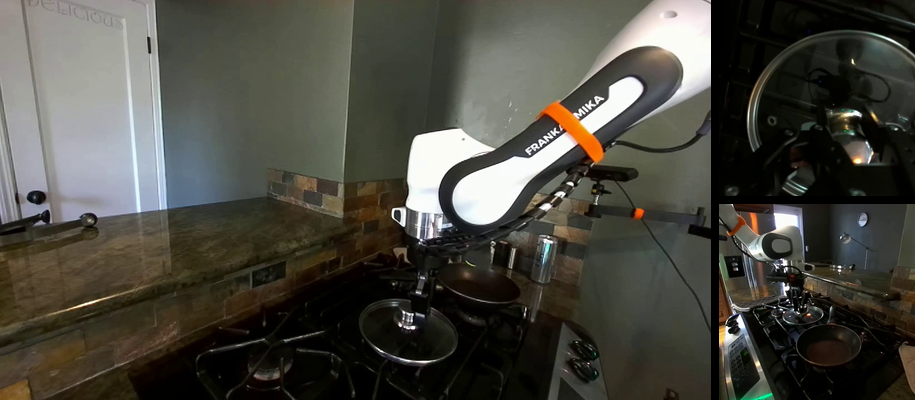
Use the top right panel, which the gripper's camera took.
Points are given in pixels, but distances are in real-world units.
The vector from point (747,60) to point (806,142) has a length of 6 inches.
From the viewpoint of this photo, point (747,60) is 9 inches away.
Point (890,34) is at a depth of 9 inches.
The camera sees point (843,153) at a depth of 4 inches.
